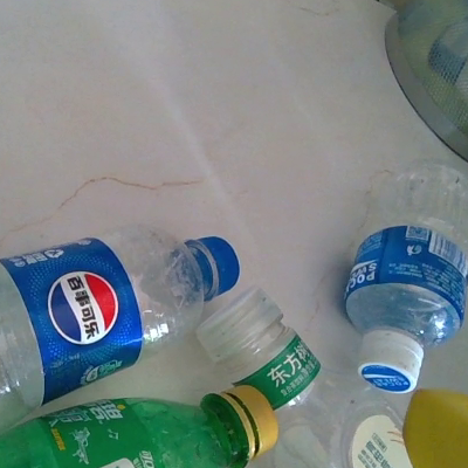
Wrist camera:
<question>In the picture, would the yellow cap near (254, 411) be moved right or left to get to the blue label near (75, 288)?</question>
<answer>left</answer>
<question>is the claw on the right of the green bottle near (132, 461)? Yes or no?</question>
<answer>yes</answer>
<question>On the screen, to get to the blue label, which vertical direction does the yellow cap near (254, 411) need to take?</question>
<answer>up</answer>
